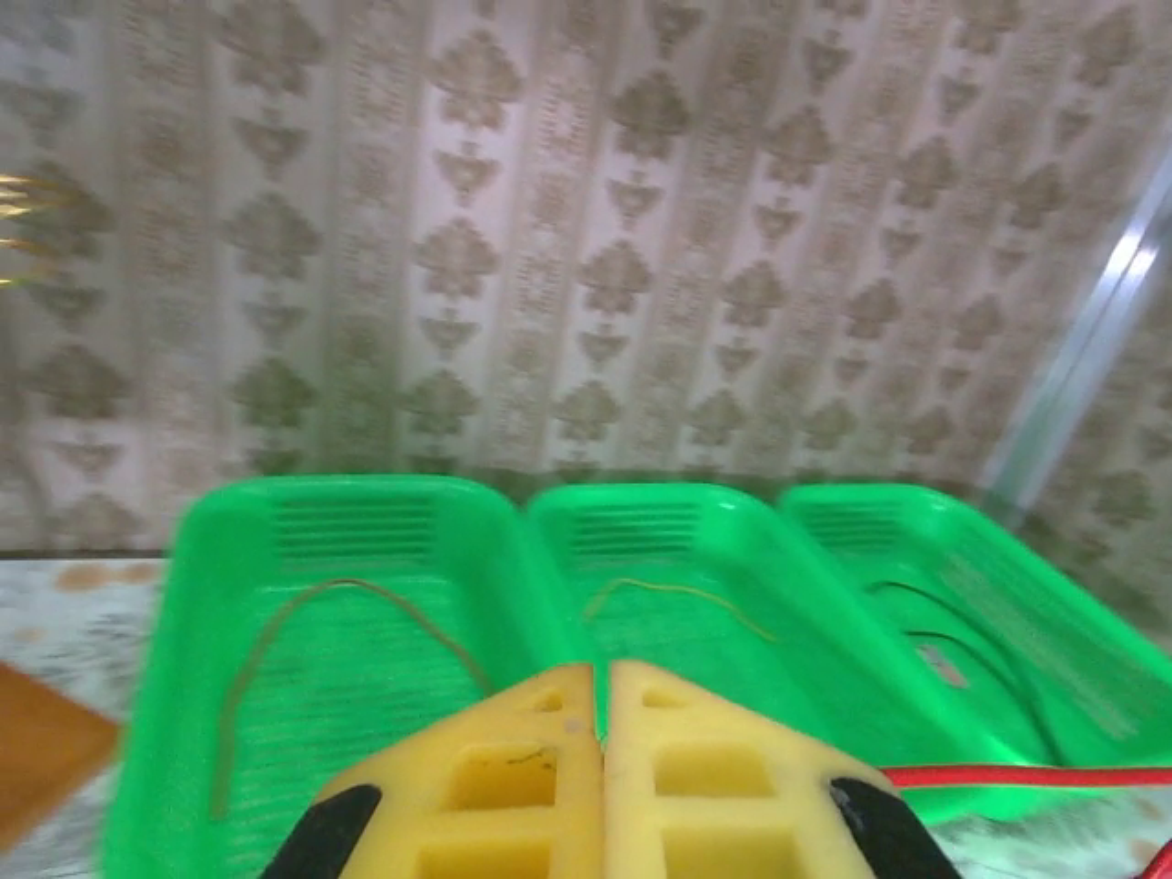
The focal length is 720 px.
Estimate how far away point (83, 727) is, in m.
0.46
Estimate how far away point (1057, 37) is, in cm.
63.2
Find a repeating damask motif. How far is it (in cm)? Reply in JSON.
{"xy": [522, 246], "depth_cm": 59.9}
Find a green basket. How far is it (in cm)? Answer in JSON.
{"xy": [1059, 682], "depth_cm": 69.5}
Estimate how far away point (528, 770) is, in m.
0.07
